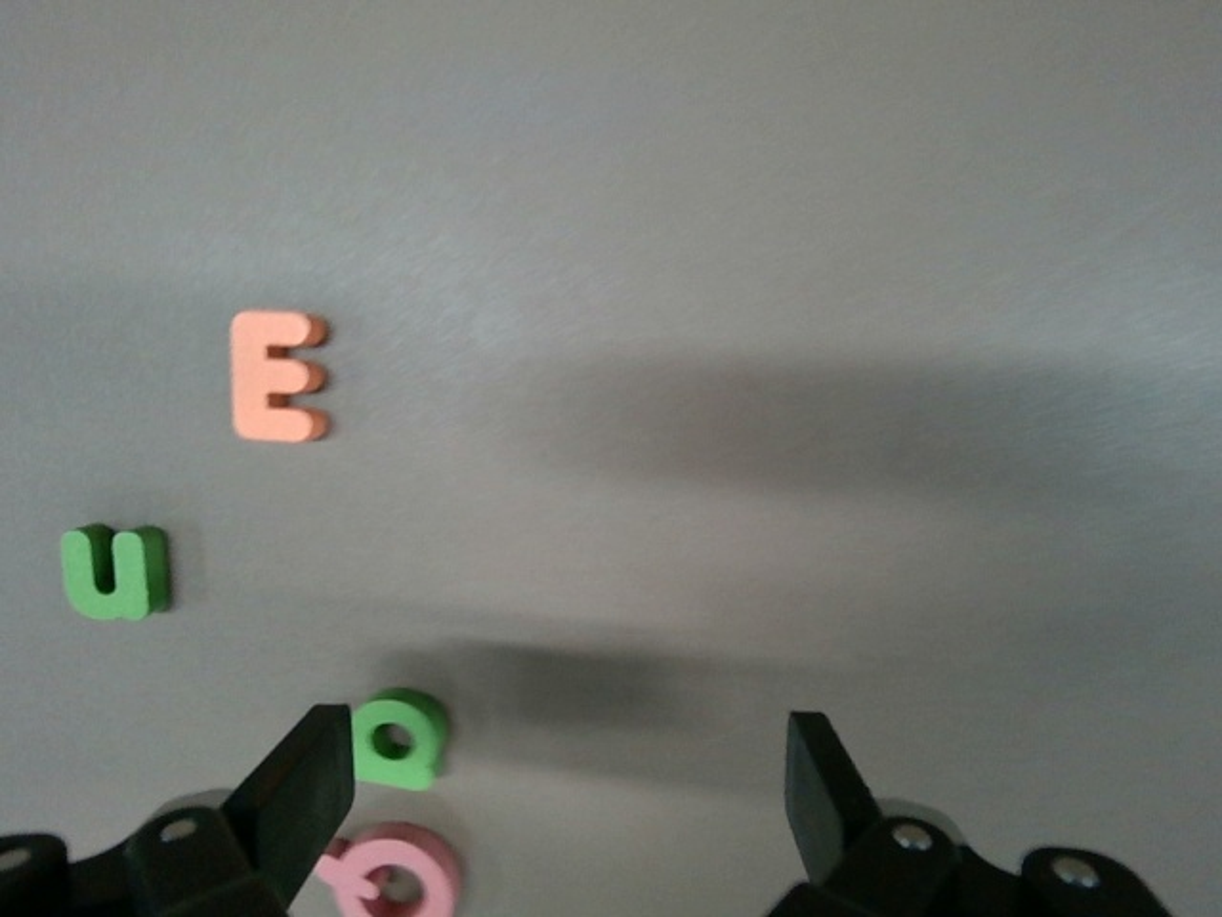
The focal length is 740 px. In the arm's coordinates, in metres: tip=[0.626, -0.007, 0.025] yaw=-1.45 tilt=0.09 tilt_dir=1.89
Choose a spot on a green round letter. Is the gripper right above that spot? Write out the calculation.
Green round letter: at (400, 738)
Where the gripper would land: (586, 694)
Offset right in the picture ≈ -0.051 m
Offset up in the picture ≈ -0.014 m
Picture right, in the arm's axes = (cos(yaw), sin(yaw)) = (cos(-1.45), sin(-1.45)) = (0.121, -0.993)
Picture up, in the arm's axes = (-sin(yaw), cos(yaw)) = (0.993, 0.121)
Move = offset right × picture right + offset up × picture up = -0.051 × (0.121, -0.993) + (-0.014) × (0.993, 0.121) = (-0.020, 0.049) m
Target = tip + move = (0.626, -0.007) + (-0.020, 0.049) = (0.606, 0.042) m
Length of the move = √((-0.020)² + 0.049²) = 0.053 m
Lined up (within 0.02 m)? 0.053 ≥ 0.02, so no
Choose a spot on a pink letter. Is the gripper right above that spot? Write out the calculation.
Pink letter: at (394, 875)
Where the gripper would land: (586, 694)
Offset right in the picture ≈ -0.056 m
Offset up in the picture ≈ -0.056 m
Picture right, in the arm's axes = (cos(yaw), sin(yaw)) = (cos(-1.45), sin(-1.45)) = (0.121, -0.993)
Picture up, in the arm's axes = (-sin(yaw), cos(yaw)) = (0.993, 0.121)
Move = offset right × picture right + offset up × picture up = -0.056 × (0.121, -0.993) + (-0.056) × (0.993, 0.121) = (-0.062, 0.049) m
Target = tip + move = (0.626, -0.007) + (-0.062, 0.049) = (0.564, 0.042) m
Length of the move = √((-0.062)² + 0.049²) = 0.079 m
Lined up (within 0.02 m)? 0.079 ≥ 0.02, so no
